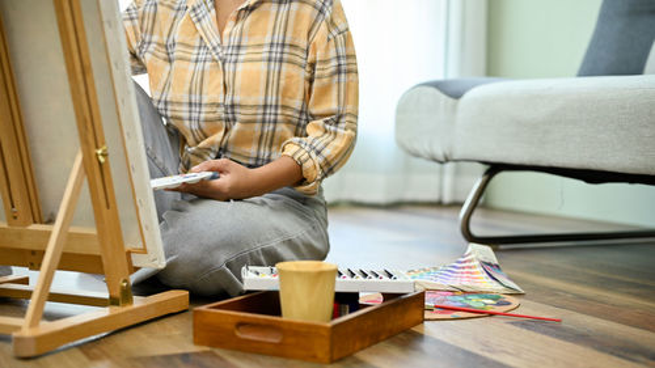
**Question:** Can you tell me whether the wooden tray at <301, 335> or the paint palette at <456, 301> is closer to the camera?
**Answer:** Closer: the wooden tray

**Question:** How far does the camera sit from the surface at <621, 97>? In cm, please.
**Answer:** Maybe 211.5 cm.

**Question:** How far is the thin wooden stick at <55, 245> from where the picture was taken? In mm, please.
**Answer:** Close to 1482 mm.

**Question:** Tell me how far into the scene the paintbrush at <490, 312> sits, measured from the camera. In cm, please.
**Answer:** It's 174.3 cm away.

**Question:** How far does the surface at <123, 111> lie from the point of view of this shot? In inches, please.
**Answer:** The camera is 60.4 in from the surface at <123, 111>.

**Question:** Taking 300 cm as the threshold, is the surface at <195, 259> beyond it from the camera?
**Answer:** Nope.

